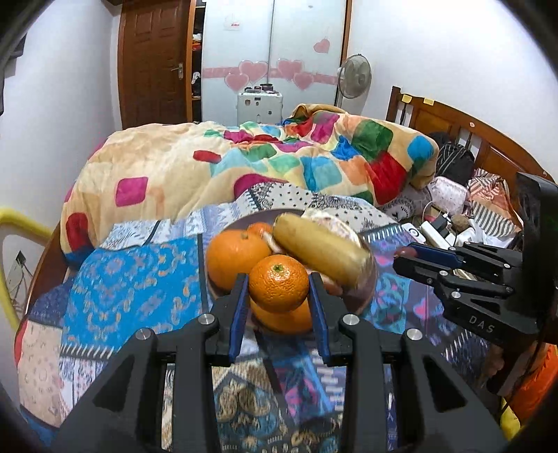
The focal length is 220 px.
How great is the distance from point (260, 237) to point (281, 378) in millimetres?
143

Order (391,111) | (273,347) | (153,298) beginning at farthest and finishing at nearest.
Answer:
1. (391,111)
2. (153,298)
3. (273,347)

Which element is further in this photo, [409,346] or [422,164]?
[422,164]

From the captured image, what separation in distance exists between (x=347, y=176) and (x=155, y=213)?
50.3 centimetres

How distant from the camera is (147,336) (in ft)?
0.201

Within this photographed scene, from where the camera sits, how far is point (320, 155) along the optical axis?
0.651 metres

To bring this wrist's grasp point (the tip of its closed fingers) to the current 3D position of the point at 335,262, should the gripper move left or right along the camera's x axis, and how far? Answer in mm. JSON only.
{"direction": "right", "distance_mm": 45}

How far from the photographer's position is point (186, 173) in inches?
18.96

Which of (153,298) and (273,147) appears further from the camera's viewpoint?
(273,147)

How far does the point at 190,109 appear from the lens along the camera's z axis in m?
1.601

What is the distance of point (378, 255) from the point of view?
10.84 inches

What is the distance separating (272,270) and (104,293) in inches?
9.39

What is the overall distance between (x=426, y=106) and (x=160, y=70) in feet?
8.490

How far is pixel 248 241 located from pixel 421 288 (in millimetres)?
225

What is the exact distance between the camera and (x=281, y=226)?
214mm

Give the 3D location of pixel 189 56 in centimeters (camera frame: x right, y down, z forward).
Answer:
(-76.9, -143.7, 128.1)

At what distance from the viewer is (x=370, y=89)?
1542 mm

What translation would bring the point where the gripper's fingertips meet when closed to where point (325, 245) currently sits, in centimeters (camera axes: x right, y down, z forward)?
(4.0, -1.7, 5.0)

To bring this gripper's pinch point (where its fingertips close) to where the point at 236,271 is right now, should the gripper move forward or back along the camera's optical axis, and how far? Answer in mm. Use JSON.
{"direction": "forward", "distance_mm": 52}

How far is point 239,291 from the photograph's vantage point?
0.329 ft

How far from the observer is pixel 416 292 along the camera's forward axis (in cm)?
22.2

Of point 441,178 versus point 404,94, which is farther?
point 404,94

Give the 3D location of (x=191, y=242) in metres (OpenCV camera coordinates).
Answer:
(-0.120, 0.024, 0.277)

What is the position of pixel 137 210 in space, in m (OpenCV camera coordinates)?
(-0.324, -0.032, 0.409)

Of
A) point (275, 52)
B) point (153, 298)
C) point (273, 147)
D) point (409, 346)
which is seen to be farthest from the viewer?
point (275, 52)

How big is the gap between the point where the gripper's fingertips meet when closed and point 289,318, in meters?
0.041

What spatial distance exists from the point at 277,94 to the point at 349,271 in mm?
1723
